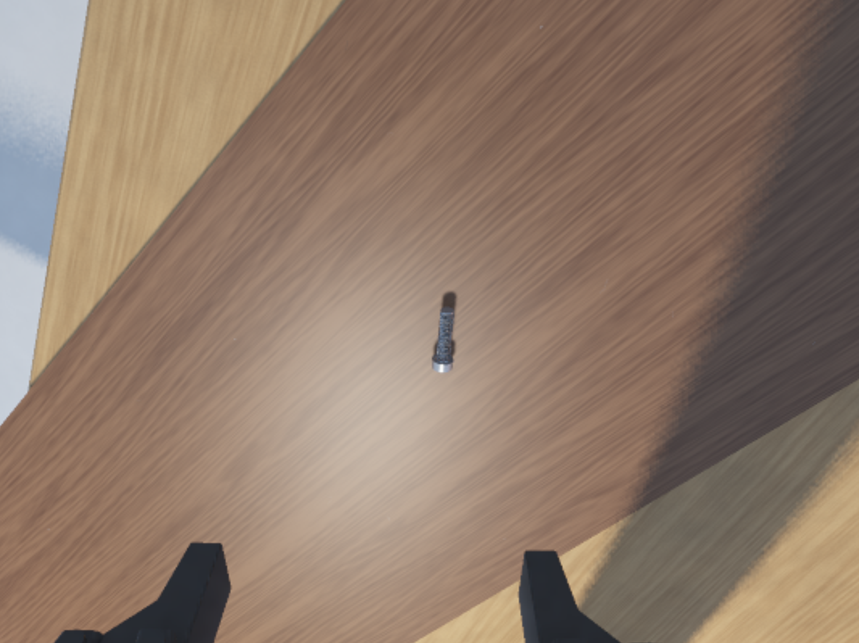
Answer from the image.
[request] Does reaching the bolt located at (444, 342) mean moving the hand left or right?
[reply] right
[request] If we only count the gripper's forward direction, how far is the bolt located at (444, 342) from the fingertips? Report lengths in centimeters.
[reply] 12.1 cm
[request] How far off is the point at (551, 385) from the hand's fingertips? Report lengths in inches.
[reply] 5.9 in
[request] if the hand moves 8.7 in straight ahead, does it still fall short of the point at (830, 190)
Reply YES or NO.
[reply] NO
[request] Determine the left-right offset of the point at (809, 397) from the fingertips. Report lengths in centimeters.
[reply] right 18.2 cm
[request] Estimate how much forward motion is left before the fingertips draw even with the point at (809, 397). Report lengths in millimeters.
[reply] 124 mm
